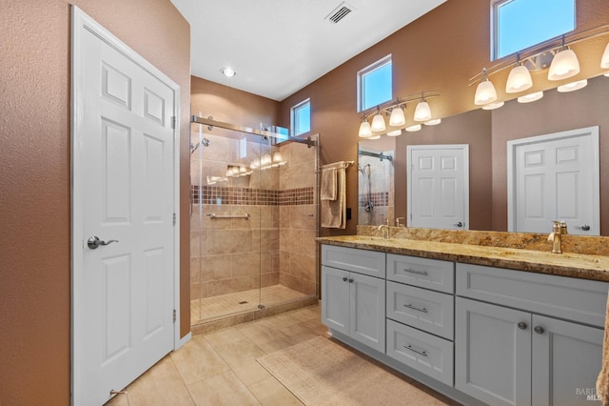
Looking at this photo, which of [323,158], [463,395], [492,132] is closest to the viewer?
[463,395]

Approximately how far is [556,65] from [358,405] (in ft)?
7.60

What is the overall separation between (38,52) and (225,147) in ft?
7.70

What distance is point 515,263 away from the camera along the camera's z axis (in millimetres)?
1343

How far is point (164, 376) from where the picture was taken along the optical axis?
1916mm

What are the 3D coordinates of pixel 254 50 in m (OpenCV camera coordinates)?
(-0.53, -1.62, 3.02)

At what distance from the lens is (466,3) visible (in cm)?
220

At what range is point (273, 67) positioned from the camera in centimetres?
337

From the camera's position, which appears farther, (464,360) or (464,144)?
(464,144)

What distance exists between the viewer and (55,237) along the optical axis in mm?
1377

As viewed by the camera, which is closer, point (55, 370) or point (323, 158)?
point (55, 370)

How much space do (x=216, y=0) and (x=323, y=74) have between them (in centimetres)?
155

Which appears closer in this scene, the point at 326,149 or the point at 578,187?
the point at 578,187

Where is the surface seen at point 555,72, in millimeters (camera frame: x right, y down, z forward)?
(1501, -778, 1700)

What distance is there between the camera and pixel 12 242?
119 centimetres

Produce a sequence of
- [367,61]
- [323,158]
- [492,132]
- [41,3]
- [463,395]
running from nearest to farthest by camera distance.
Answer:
1. [41,3]
2. [463,395]
3. [492,132]
4. [367,61]
5. [323,158]

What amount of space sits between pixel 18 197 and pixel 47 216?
15cm

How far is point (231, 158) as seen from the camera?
367 centimetres

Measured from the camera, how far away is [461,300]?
1.56 m

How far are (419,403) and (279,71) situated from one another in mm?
3460

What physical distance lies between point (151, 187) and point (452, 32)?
8.58 feet

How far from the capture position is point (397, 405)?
5.34 ft

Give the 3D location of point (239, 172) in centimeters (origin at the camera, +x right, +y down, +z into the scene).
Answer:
(-86, -41, 373)
